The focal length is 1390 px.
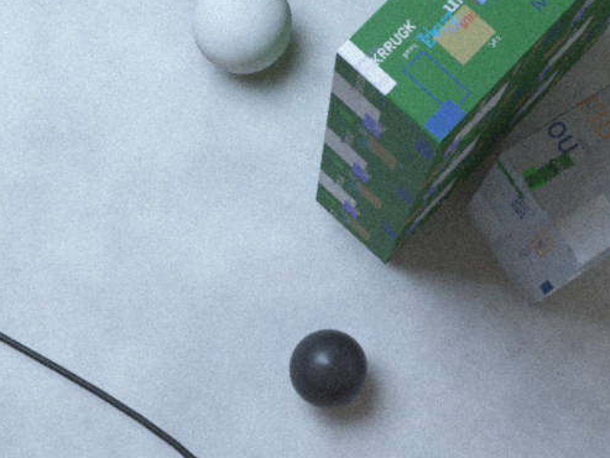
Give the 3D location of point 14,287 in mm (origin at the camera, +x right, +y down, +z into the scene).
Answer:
(-162, 33, 774)

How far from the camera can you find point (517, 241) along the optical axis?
72.4 cm

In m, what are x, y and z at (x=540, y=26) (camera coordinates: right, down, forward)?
(0.091, -0.078, 0.537)

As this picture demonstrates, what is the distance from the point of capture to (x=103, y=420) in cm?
76.0

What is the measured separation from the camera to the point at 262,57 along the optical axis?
2.507 ft

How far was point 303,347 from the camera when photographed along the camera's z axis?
737mm

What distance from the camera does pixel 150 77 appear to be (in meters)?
0.80

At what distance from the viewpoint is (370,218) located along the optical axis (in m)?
0.72

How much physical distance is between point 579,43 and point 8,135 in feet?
1.06

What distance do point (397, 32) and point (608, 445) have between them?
328 millimetres

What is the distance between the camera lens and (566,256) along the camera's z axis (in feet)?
2.17

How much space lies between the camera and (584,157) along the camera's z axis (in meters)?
0.66

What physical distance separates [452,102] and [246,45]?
247 millimetres

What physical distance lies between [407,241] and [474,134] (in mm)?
179
